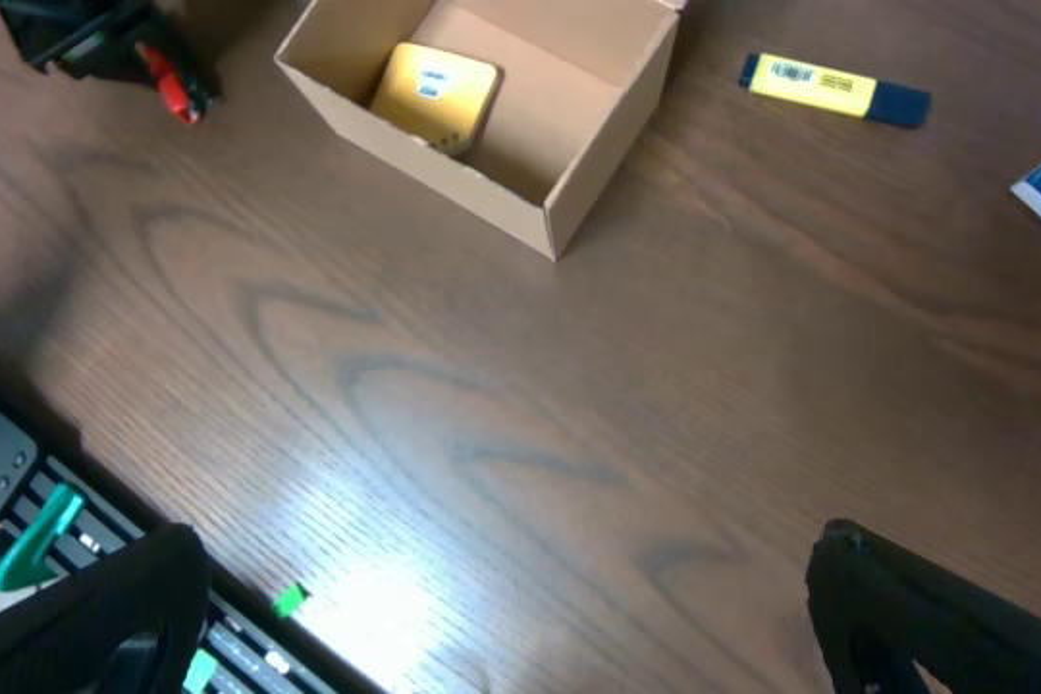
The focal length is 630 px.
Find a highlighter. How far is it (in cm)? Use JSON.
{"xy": [833, 89], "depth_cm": 40.4}
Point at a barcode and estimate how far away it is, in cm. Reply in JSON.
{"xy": [785, 70], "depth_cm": 41.0}
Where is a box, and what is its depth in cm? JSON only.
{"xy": [579, 51], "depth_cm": 42.2}
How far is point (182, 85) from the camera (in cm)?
45.6
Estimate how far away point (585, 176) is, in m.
0.36
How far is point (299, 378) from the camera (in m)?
0.44
